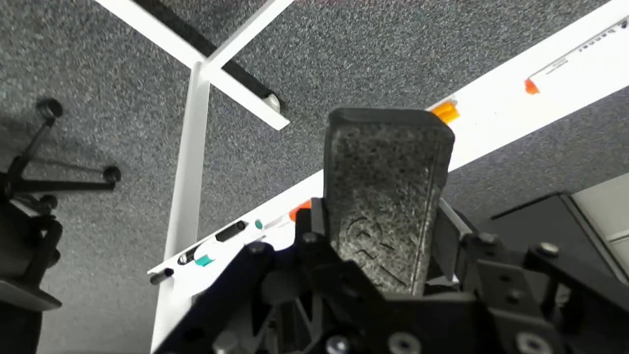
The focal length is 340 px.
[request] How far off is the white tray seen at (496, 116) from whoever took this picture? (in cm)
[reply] 35.1 centimeters
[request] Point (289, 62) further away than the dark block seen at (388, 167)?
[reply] yes
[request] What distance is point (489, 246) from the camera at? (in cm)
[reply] 12.2 centimeters
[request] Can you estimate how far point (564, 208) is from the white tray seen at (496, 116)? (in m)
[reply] 2.251 meters
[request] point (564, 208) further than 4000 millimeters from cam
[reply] no
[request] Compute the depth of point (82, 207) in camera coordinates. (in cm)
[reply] 164.0 centimeters
